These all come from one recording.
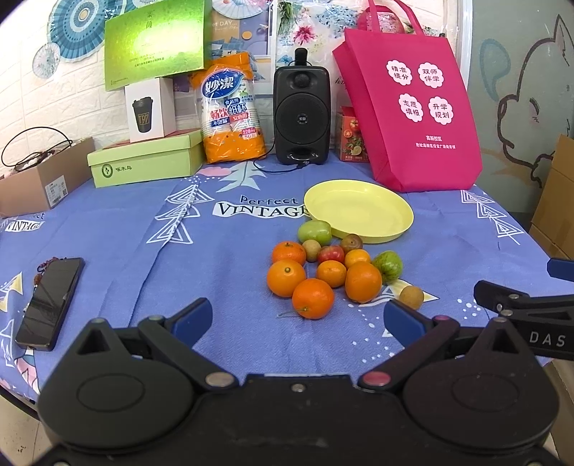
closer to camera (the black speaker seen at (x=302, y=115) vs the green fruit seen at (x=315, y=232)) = the green fruit
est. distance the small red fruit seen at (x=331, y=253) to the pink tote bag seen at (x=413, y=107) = 0.452 m
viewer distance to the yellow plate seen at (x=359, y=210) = 0.469 m
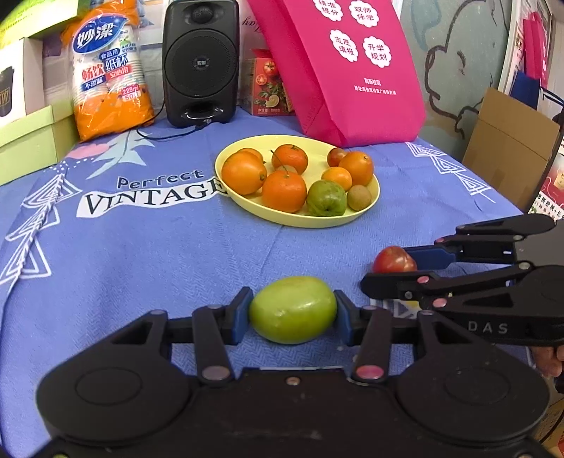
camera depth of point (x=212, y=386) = 0.055 m
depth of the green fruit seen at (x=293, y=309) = 0.125 m
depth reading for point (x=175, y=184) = 0.273 m
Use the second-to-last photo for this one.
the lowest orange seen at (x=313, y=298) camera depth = 0.261 m
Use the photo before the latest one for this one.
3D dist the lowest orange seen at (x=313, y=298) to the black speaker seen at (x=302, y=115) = 0.469 m
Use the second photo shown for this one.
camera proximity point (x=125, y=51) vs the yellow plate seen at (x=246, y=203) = the yellow plate seen at (x=246, y=203)
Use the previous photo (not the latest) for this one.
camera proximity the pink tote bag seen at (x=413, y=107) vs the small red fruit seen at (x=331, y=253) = the small red fruit
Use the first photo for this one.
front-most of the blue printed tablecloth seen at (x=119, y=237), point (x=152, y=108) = the blue printed tablecloth seen at (x=119, y=237)
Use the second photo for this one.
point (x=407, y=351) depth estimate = 0.139 m
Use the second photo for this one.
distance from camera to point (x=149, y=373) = 0.054 m
